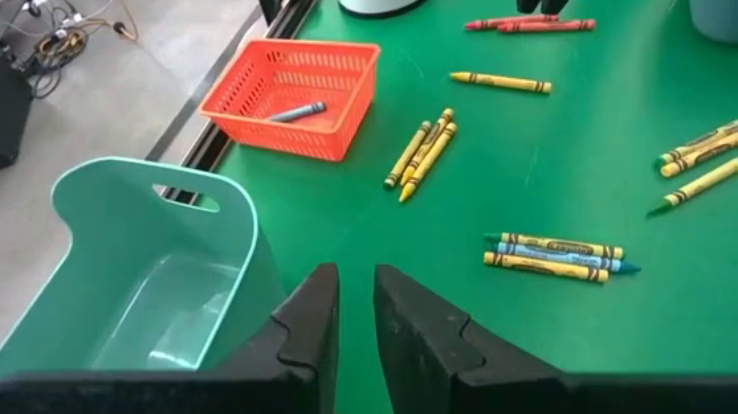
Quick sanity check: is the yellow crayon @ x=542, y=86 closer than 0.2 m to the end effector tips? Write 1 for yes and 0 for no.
0

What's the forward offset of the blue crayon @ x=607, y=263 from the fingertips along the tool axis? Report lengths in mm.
163 mm

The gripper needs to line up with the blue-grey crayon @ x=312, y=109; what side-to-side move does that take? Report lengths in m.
Left by 0.017 m

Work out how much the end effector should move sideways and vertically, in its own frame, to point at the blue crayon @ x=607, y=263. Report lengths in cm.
Right by 18.6 cm, then down by 7.9 cm

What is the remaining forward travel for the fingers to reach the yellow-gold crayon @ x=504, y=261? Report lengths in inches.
7.2 in

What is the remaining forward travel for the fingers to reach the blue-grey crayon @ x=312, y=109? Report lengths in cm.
35.7 cm

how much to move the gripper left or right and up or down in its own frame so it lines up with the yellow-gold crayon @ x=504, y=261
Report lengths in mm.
Right by 124 mm, then down by 87 mm

